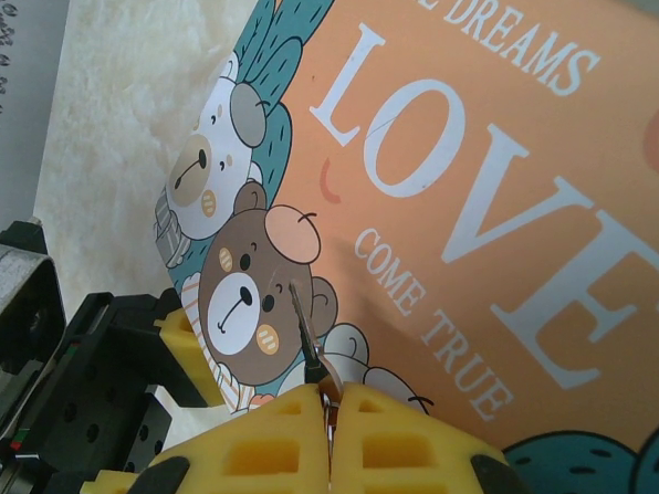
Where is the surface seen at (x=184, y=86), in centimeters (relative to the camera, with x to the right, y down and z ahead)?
(-10.2, -11.2, 30.1)

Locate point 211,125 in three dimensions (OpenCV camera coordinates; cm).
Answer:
(-3.8, -4.0, 14.0)

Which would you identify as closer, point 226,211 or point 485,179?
point 485,179

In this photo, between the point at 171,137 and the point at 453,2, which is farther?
the point at 171,137

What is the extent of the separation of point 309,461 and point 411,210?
5.1cm

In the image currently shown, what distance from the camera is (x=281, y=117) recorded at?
0.118 metres

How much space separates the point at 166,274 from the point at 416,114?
0.823 feet

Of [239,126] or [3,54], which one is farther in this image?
[3,54]

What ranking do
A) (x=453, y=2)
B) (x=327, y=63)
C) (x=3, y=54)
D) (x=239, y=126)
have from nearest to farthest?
(x=453, y=2) < (x=327, y=63) < (x=239, y=126) < (x=3, y=54)

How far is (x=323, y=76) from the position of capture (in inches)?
4.27

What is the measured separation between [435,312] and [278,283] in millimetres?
46

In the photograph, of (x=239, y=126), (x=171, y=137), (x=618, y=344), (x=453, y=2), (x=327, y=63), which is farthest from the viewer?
(x=171, y=137)

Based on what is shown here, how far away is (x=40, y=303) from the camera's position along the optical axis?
0.124 m

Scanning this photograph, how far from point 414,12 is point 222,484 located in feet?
0.309

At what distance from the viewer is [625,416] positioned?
2.48 inches

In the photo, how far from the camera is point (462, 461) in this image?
0.206 feet

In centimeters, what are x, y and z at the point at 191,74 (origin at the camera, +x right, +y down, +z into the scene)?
(-9.5, -11.8, 29.5)

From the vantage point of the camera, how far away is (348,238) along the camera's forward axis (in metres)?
0.100

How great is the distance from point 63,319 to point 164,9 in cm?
28.3

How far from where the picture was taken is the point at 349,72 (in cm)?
10.3

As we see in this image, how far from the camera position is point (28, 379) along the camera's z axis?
130mm

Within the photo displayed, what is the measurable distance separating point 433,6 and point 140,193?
0.980ft

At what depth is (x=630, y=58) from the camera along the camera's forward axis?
6.6cm
